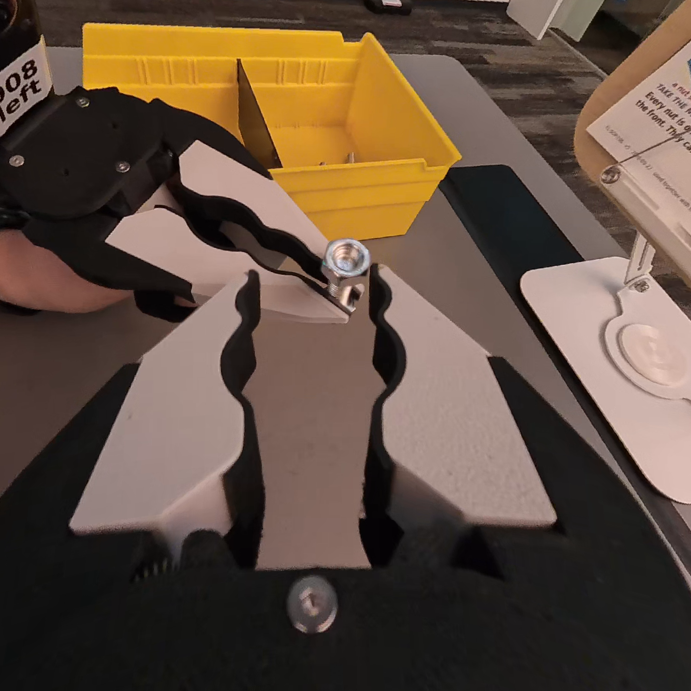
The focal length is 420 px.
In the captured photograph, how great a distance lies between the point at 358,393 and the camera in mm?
334

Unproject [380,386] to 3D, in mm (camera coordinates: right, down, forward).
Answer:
(26, 31, 341)

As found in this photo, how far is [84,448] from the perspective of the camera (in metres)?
0.073

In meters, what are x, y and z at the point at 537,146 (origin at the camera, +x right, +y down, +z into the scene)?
(0.905, -0.953, 1.999)

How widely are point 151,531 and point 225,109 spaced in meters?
0.478

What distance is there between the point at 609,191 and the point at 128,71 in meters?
0.429

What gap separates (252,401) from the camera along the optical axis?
0.312 m

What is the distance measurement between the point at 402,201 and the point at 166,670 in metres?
0.374

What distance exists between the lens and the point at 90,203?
0.528ft

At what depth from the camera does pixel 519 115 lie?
6.967 feet

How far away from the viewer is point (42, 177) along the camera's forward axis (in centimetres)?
16.0

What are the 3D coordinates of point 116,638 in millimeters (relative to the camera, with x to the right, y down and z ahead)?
(-26, 32, 49)

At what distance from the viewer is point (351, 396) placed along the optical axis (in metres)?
0.332

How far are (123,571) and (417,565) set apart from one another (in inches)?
1.56

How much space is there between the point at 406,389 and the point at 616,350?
39.1 centimetres

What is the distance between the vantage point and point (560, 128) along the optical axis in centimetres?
214.3

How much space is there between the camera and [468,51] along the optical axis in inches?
95.45
